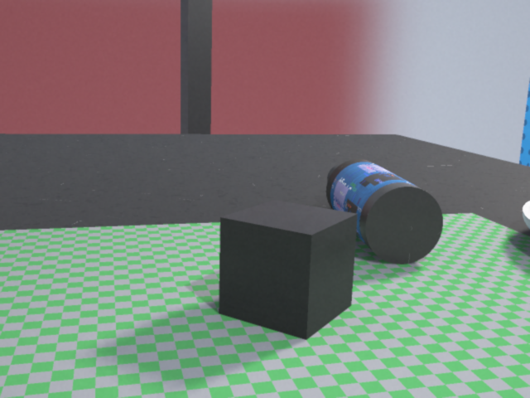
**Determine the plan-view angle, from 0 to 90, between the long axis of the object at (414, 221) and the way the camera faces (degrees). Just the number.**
7

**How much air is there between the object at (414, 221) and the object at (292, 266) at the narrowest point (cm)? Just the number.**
7.3

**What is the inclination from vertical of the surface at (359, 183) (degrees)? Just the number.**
46

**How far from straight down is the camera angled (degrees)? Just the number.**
78

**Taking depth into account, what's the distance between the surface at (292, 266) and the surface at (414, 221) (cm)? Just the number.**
15.1

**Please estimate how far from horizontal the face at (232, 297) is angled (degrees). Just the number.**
90

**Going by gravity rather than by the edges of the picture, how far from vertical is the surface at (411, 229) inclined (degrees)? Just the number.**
0

